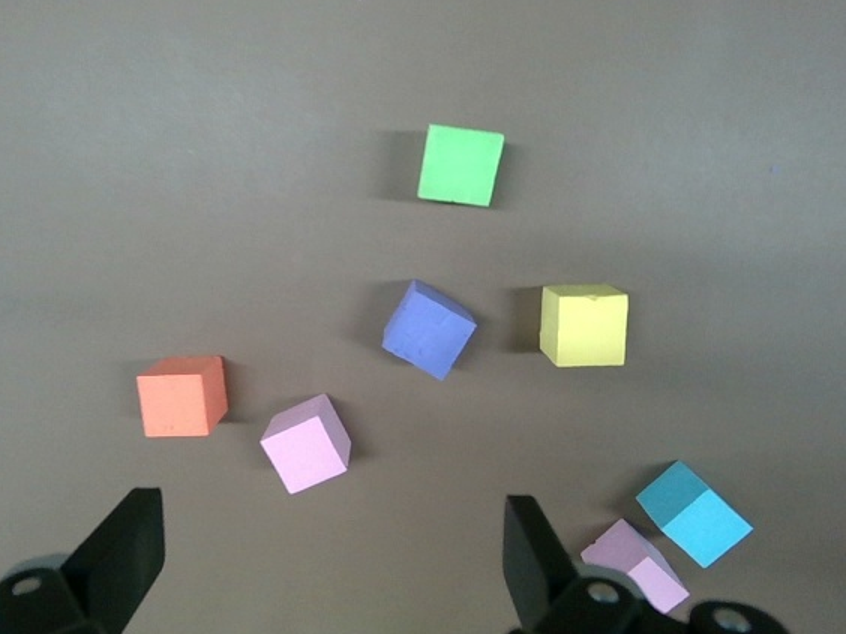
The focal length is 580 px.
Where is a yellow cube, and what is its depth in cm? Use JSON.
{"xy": [584, 317], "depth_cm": 50.0}
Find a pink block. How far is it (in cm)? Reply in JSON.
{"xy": [308, 444], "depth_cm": 53.1}
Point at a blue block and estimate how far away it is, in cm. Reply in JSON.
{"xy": [428, 331], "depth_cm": 50.8}
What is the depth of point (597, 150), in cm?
52.8
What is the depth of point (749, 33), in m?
0.503
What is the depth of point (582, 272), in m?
0.552
